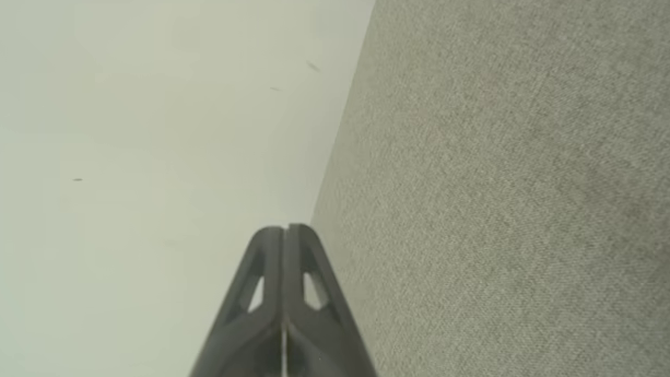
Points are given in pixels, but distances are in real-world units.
distance pixel (599, 317) and pixel (606, 338)
Use a full sentence.

The estimated distance from pixel (606, 338) to pixel (599, 317) is 0.7 centimeters.

For this image, is pixel (648, 298) less than 10 centimeters away from the camera? (yes/no)

no

Checking: how far is pixel (658, 268) from my camera right now? Use a full sentence.

The depth of pixel (658, 268) is 15.6 centimeters.

How far does the camera sit from pixel (606, 338)? Use a full sentence.

Judging by eye, pixel (606, 338) is 16.8 centimeters from the camera.

From the camera, how far is pixel (599, 317)? Use a full sentence.

Along the camera's viewing axis, pixel (599, 317) is 17.1 centimeters out.

